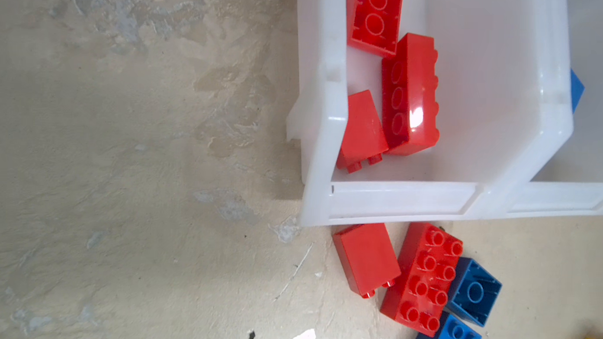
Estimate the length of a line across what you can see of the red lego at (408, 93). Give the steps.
True size ≈ 3.5 cm
Endpoints: (382, 95), (435, 93)
Apparent size = √((435 - 382)² + (95 - 93)²) = 53 px
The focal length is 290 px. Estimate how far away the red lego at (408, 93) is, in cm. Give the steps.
Distance from the camera = focal length · true size / apparent size = 290 · 3.5 / 53 = 19.2 cm
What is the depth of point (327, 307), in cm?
19.2
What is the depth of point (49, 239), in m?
0.153
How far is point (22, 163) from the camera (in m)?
0.151
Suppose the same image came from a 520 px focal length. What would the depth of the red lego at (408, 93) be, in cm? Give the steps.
Distance from the camera = focal length · true size / apparent size = 520 · 3.5 / 53 = 34.3 cm
